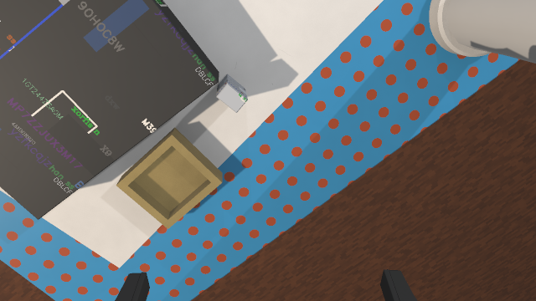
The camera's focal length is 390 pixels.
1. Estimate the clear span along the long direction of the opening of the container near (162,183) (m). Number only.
0.063
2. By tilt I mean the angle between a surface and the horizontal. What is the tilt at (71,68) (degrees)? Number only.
0
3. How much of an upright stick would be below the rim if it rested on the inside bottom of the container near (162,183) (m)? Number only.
0.018
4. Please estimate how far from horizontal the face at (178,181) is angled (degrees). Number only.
0
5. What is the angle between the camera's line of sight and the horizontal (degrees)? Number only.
69
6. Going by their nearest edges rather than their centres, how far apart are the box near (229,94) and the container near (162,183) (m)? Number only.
0.063
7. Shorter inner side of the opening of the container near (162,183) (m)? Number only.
0.056
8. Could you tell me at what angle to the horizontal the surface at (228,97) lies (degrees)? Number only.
0
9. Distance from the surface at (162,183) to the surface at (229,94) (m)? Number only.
0.137
